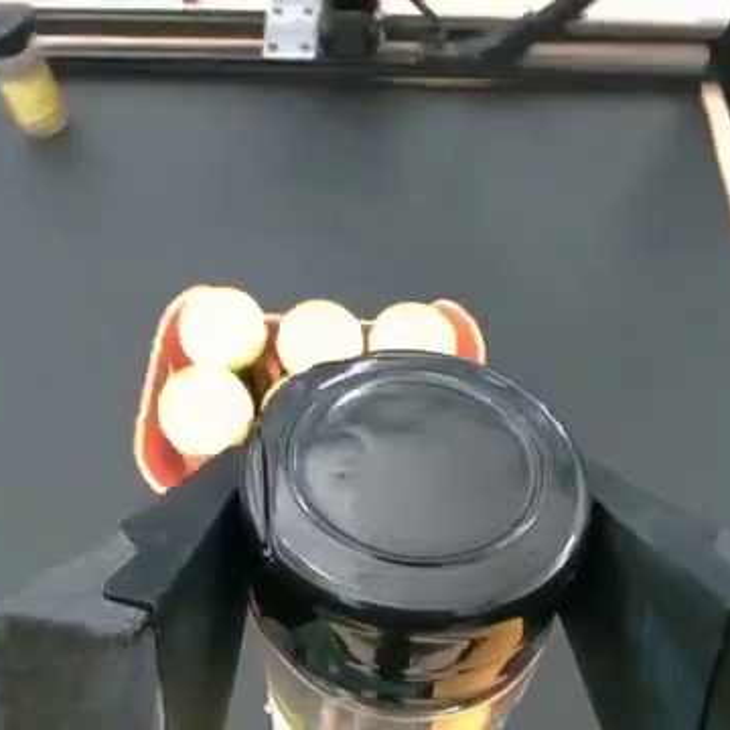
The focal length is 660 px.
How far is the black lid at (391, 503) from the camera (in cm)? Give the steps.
True span ≈ 4.4 cm
Edge pixels: (244, 503), (589, 503)
Span in pixels = 589 - 244 = 345 px
Distance from the camera = focal length × true span / span in pixels = 660 × 4.4 / 345 = 8.4 cm
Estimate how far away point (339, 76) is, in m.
0.63
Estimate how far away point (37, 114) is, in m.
0.58
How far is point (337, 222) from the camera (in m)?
0.56
